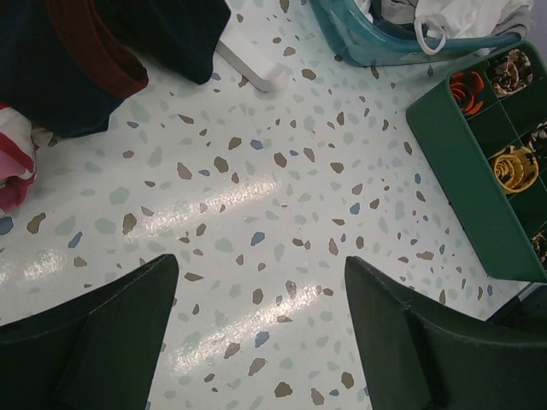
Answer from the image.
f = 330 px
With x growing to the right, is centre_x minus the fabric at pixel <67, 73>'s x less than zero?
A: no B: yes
A
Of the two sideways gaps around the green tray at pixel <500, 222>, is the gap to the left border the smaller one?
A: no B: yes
A
